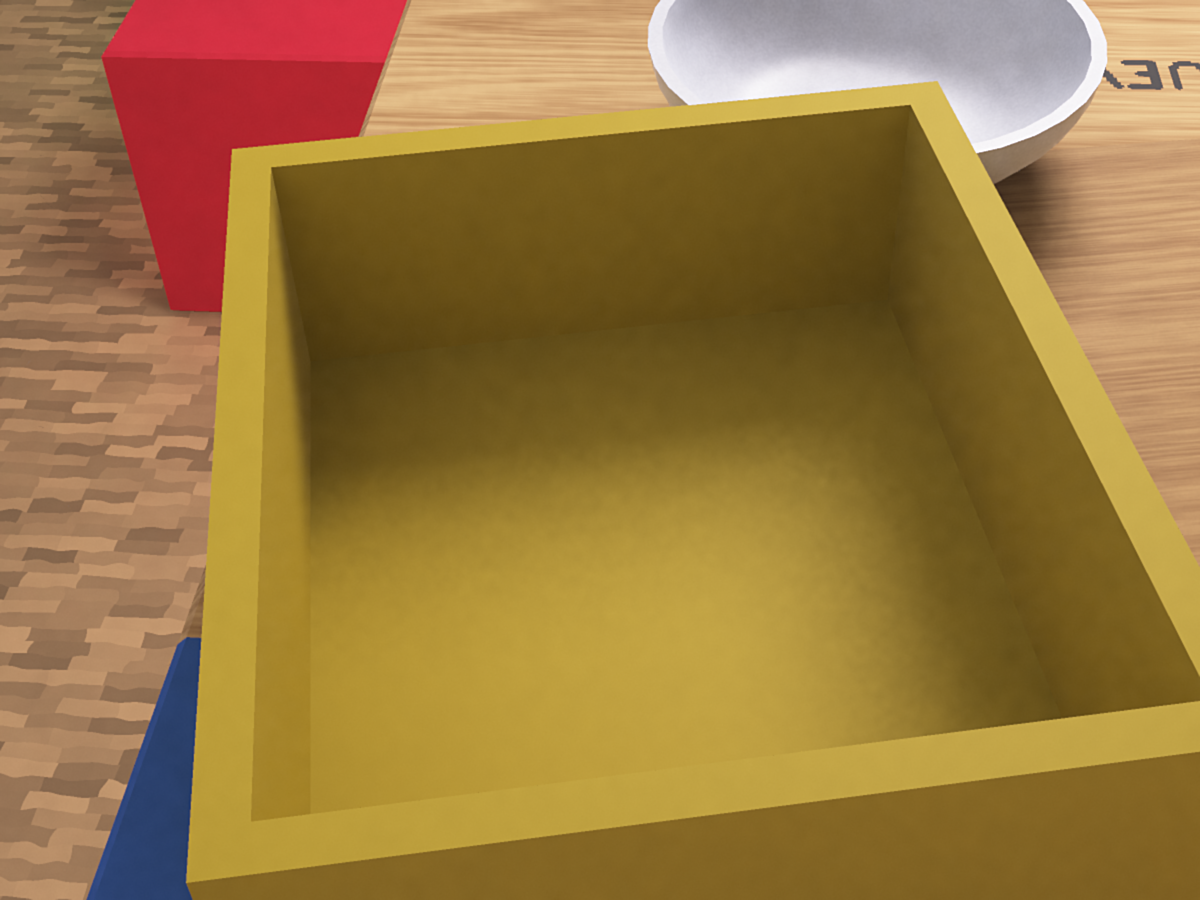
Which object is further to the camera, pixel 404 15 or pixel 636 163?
pixel 404 15

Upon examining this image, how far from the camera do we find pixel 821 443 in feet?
0.931

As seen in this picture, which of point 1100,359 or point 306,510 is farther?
point 1100,359

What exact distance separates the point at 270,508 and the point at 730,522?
82 mm

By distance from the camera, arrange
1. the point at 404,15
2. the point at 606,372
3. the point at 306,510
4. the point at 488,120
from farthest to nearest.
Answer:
the point at 404,15
the point at 488,120
the point at 606,372
the point at 306,510

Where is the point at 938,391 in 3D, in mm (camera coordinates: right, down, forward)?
(60, -10, 285)

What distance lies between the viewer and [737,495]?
0.275 meters

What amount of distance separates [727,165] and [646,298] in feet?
0.104

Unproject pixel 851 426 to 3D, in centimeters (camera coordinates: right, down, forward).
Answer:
(4.5, -0.4, 28.7)

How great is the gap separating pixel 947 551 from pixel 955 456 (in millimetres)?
22

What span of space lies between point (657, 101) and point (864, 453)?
0.127m

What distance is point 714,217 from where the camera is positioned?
0.962 ft

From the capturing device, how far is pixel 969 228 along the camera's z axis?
25.7 centimetres

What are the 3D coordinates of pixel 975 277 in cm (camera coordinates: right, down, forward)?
(6.0, -2.7, 25.7)

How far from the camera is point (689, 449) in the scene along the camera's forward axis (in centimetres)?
28.4

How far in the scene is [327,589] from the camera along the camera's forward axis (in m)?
0.262

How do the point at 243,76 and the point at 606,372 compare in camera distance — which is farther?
the point at 243,76

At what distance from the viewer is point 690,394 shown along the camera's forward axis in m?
0.294

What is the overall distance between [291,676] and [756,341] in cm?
11.8

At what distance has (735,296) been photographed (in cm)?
30.7

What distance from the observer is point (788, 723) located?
24.0 centimetres

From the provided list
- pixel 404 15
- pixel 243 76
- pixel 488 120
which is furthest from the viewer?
pixel 243 76

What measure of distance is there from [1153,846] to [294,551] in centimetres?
12.9
